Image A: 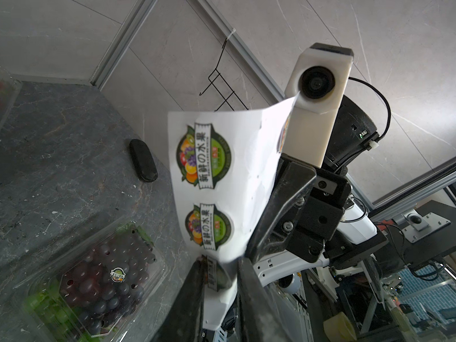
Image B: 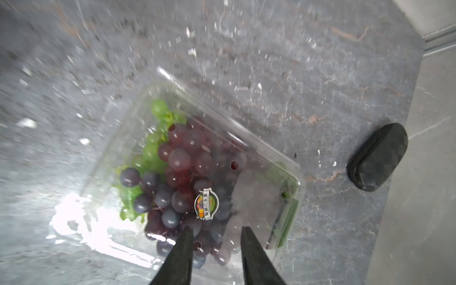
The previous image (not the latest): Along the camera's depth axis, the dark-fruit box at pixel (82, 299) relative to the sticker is farther.
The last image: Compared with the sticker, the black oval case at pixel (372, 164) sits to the right in the photo.
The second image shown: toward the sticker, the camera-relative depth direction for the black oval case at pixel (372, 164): closer
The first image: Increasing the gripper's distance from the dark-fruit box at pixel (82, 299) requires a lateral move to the right.
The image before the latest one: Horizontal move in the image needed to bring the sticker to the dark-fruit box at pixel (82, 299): left.
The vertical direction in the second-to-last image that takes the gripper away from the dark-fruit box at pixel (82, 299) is up.
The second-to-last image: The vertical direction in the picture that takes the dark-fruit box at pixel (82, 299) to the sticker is up.
